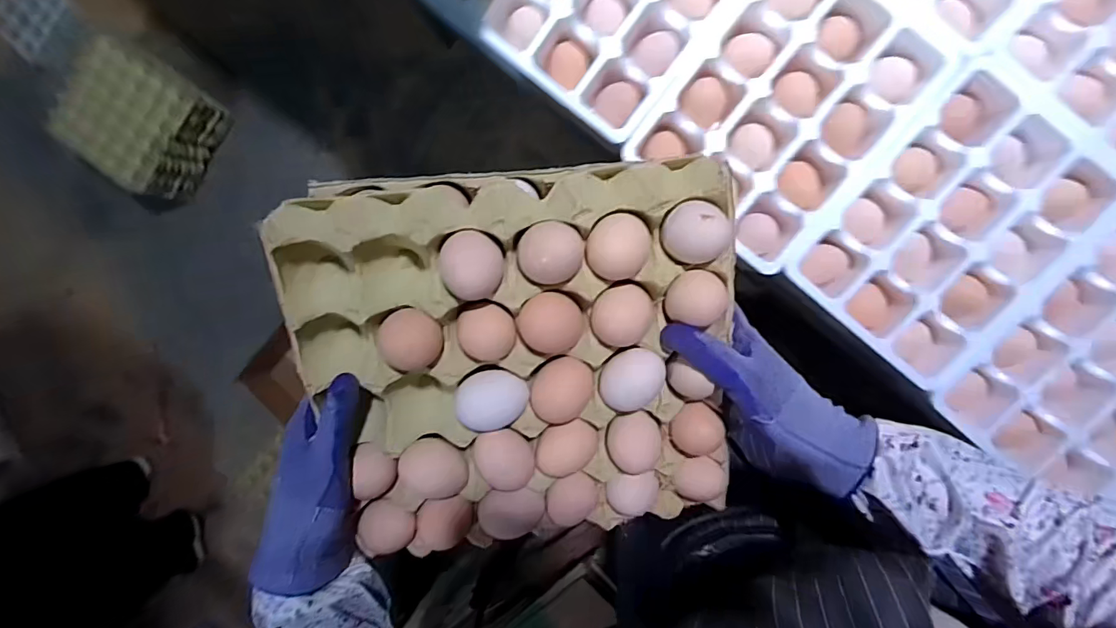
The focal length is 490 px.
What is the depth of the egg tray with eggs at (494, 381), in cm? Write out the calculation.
Edge pixels: (281, 313), (733, 313)
Real size ≈ 31.7 cm
Size in the image = 733 - 281 = 452 px
Depth = focal length · real size / size in the image = 490 · 31.7 / 452 = 34.4 cm
